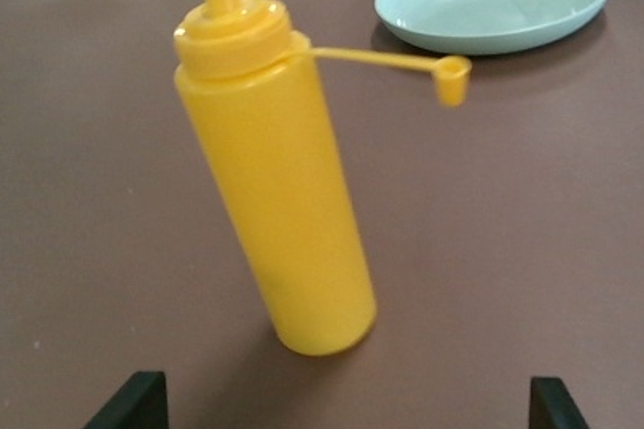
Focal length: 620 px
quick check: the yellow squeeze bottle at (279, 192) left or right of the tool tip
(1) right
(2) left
(2)
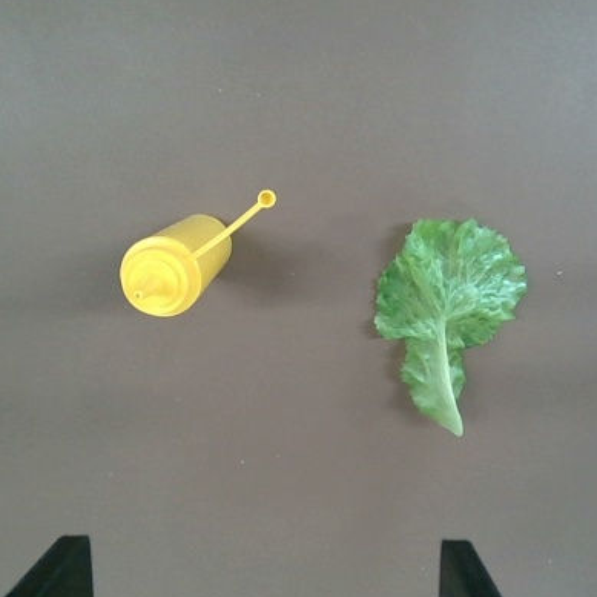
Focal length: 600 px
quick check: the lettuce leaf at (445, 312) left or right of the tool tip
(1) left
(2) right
(2)
